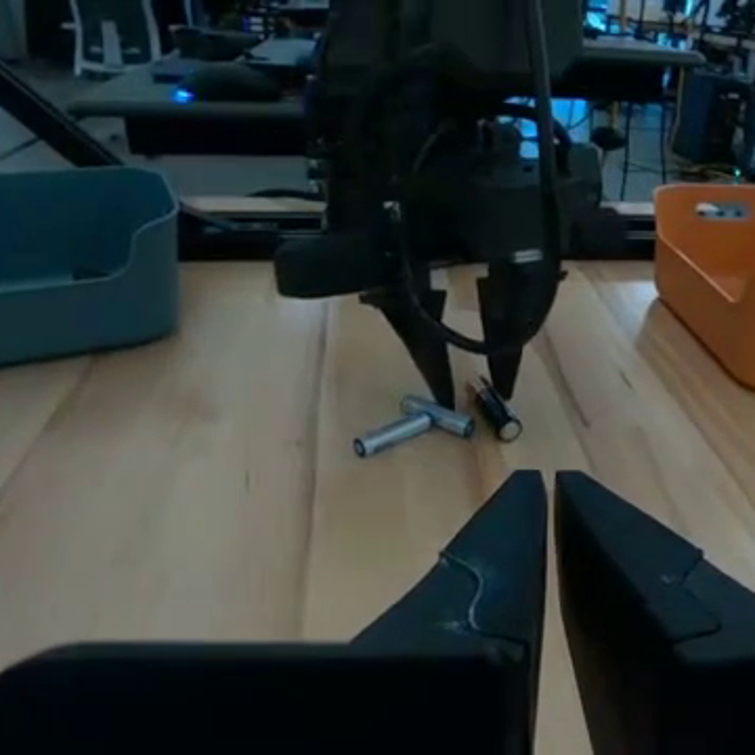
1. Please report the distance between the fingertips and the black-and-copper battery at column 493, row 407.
Something like 25.5 centimeters.
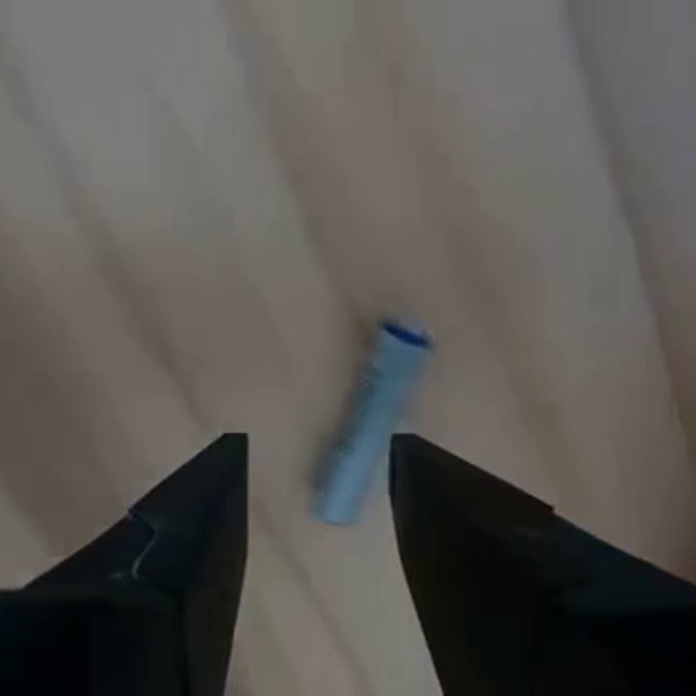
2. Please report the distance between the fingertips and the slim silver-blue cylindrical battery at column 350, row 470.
Something like 3.2 centimeters.
